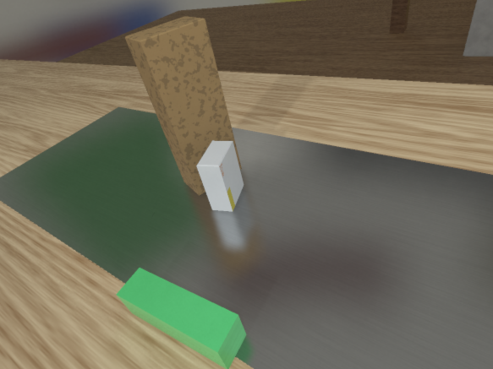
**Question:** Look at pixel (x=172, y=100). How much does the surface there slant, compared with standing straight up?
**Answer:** About 0 degrees.

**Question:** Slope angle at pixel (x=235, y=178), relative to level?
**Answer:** About 90 degrees.

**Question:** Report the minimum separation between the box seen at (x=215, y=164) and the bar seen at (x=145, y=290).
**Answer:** About 7.7 cm.

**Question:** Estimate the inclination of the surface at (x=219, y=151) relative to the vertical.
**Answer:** About 90 degrees.

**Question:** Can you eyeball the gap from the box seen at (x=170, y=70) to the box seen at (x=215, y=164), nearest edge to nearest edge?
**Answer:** About 0.6 cm.

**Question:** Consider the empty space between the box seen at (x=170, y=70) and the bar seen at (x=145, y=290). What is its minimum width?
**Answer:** About 9.2 cm.

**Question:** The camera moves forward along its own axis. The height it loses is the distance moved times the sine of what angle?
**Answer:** About 40 degrees.

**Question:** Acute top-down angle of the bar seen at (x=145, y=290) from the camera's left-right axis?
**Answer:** About 29 degrees.

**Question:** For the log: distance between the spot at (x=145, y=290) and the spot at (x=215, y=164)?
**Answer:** About 9.7 cm.

